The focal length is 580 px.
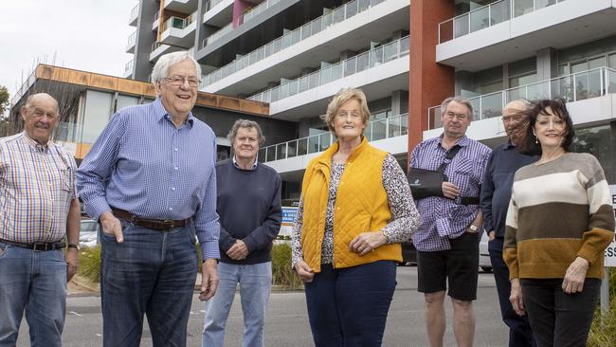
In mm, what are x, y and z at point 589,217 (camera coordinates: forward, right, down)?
(3562, 1740, 272)

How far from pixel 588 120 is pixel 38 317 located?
17.8 meters

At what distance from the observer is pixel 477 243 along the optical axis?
509 centimetres

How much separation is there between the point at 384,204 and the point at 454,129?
1.89 metres

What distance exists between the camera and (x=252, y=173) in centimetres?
524

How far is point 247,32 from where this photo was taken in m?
37.8

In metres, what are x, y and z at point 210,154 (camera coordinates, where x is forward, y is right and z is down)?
(3.67, -0.62, -0.12)

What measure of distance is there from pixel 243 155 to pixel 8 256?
2040mm

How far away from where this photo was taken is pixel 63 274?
4301 millimetres

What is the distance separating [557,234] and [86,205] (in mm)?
2831

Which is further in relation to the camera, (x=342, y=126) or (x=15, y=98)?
(x=15, y=98)

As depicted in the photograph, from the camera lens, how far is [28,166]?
168 inches

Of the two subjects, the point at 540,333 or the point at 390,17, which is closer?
the point at 540,333

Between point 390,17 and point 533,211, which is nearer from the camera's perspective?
point 533,211

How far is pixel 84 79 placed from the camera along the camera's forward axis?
30500 millimetres

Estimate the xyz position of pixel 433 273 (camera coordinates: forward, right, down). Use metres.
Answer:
(5.16, 1.12, 0.89)

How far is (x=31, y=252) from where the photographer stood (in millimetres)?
4129

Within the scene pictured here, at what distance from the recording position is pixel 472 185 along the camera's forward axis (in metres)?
5.24

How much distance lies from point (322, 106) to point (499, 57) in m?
11.4

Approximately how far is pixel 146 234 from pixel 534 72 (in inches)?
879

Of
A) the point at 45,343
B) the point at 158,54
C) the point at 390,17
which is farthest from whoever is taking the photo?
the point at 158,54

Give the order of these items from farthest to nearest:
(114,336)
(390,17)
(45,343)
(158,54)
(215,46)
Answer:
(158,54) → (215,46) → (390,17) → (45,343) → (114,336)

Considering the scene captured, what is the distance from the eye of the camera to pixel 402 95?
28.4 metres
